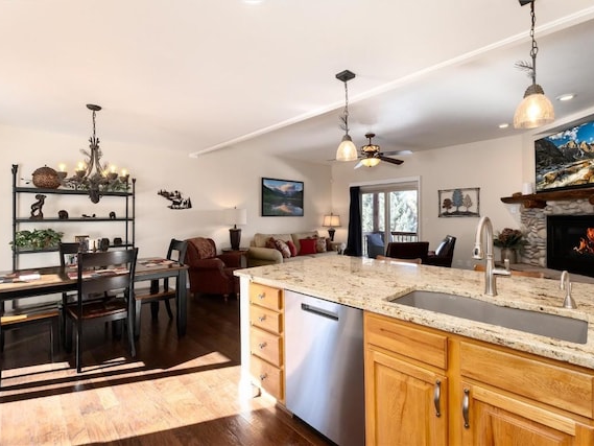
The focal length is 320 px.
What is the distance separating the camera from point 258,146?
6.14 metres

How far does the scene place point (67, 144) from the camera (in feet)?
15.6

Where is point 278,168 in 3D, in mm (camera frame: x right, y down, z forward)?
(-417, -1217, 7175)

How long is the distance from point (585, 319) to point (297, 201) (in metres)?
6.40

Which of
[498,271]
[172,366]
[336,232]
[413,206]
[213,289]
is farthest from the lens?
[336,232]

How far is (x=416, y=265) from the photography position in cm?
253

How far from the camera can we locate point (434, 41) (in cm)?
222

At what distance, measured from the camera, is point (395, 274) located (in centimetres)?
219

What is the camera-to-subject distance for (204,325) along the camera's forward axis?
3.86 m

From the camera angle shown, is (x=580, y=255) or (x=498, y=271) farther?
(x=580, y=255)

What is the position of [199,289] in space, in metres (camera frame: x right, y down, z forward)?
(-1.54, 1.06, 5.12)

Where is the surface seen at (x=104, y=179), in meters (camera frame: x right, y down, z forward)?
(-2.20, -0.50, 3.72)

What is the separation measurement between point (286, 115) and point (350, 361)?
10.1ft

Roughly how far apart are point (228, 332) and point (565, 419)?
315 cm

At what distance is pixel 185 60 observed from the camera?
2.52 meters

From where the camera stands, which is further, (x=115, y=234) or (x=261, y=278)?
(x=115, y=234)

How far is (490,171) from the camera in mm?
5545

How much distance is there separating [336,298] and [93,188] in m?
3.37

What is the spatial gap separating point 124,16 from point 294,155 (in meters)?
5.05

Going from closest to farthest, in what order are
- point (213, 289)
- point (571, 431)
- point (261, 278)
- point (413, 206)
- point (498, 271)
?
point (571, 431) < point (498, 271) < point (261, 278) < point (213, 289) < point (413, 206)

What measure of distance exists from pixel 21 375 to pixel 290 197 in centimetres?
549

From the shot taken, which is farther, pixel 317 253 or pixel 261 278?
pixel 317 253

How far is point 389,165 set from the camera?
7054mm
